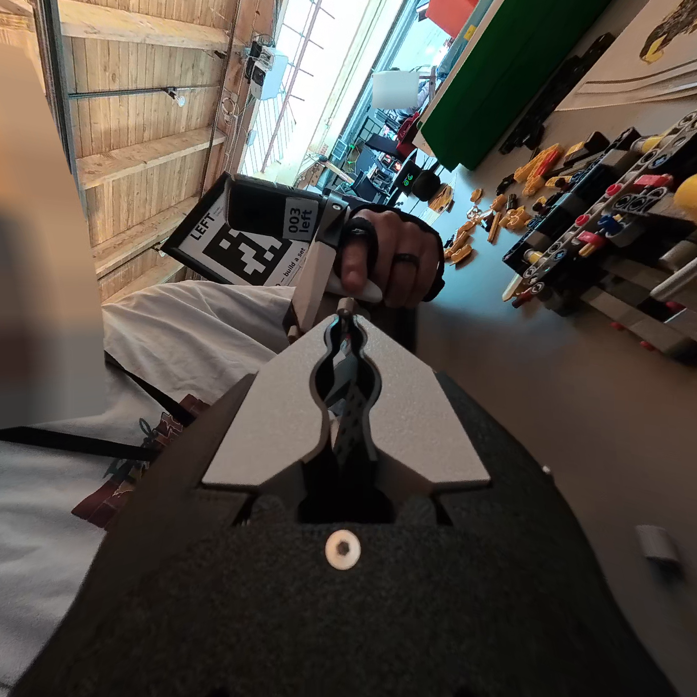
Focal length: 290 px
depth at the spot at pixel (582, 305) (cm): 16
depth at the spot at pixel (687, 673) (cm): 7
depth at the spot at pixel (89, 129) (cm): 302
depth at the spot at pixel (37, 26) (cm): 187
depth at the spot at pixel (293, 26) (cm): 448
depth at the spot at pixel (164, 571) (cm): 5
